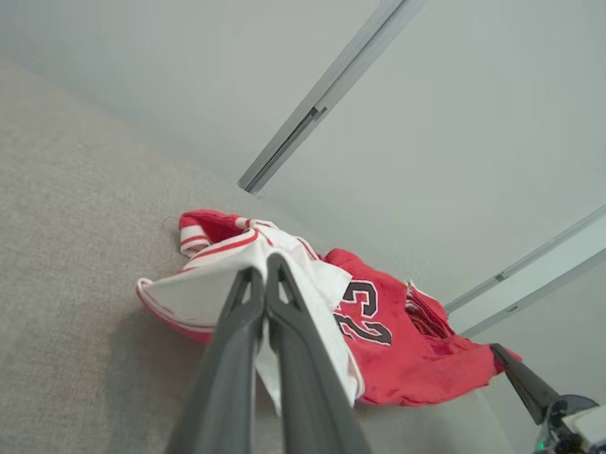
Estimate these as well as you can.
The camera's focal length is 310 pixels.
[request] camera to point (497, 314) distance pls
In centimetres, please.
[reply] Roughly 121.7 centimetres from the viewpoint.
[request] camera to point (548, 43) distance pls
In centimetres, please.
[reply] Roughly 73.7 centimetres from the viewpoint.
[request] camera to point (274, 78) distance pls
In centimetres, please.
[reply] Roughly 64.6 centimetres from the viewpoint.
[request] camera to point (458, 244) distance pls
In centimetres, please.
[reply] Roughly 111.6 centimetres from the viewpoint.
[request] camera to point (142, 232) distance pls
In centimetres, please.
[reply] Roughly 24.3 centimetres from the viewpoint.
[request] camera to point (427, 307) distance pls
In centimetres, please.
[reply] Roughly 52.6 centimetres from the viewpoint.
